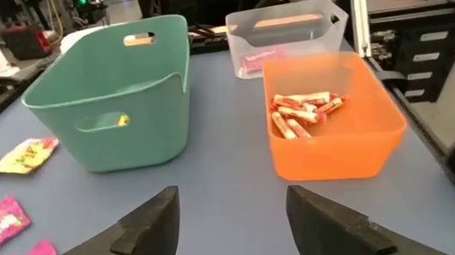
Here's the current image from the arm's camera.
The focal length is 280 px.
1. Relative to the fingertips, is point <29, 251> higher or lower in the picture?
Lower
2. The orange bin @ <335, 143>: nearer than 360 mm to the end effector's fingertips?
Yes
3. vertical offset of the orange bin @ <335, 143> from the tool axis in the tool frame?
Down by 24 mm
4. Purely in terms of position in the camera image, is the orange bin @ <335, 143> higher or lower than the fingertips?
Higher
